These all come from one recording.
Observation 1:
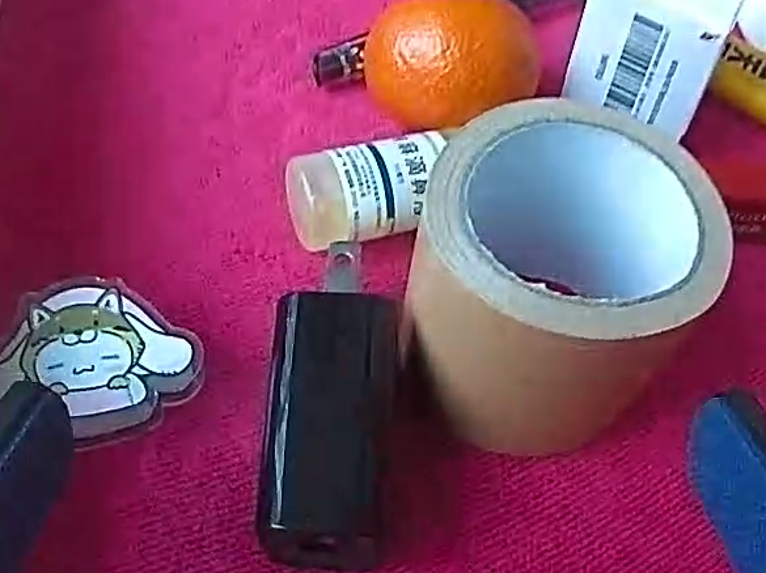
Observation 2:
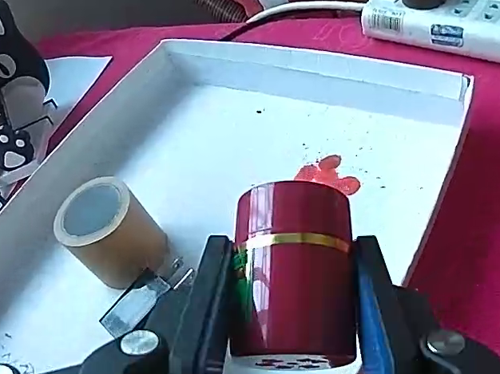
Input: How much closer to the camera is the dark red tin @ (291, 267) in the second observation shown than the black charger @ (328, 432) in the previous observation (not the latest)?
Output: 0.9 in
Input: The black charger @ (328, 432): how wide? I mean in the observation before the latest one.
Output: 0.8 in
